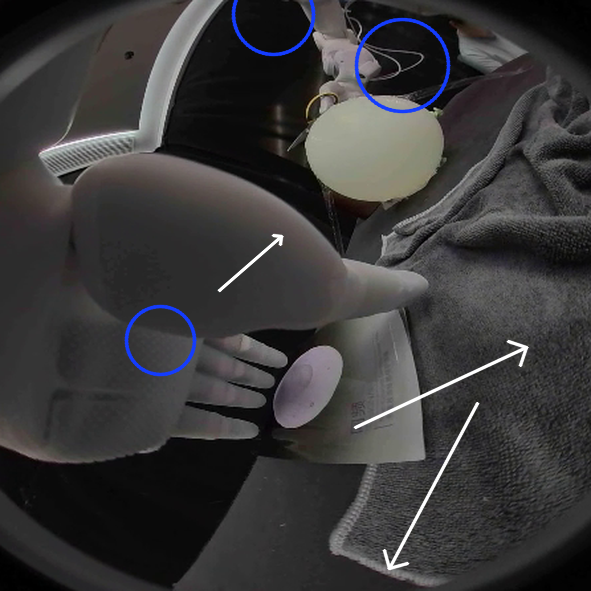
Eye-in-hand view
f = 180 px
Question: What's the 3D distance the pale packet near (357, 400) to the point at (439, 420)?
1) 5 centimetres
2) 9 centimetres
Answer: 1) 5 centimetres

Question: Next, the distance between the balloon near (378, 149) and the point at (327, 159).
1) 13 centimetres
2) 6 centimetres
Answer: 2) 6 centimetres

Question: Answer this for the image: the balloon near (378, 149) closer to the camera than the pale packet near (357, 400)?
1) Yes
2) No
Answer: 2) No

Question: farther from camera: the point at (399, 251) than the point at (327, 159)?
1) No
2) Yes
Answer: 1) No

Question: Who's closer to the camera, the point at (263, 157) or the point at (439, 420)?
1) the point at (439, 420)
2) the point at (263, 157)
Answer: 1) the point at (439, 420)

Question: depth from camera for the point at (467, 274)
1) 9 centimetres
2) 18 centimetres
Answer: 1) 9 centimetres

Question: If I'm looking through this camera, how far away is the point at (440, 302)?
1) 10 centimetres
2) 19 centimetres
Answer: 1) 10 centimetres

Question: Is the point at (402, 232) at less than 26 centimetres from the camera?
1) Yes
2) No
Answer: 1) Yes

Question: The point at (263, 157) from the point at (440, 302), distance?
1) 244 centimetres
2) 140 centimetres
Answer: 2) 140 centimetres

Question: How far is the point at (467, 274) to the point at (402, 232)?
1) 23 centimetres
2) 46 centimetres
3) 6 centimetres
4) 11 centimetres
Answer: 4) 11 centimetres

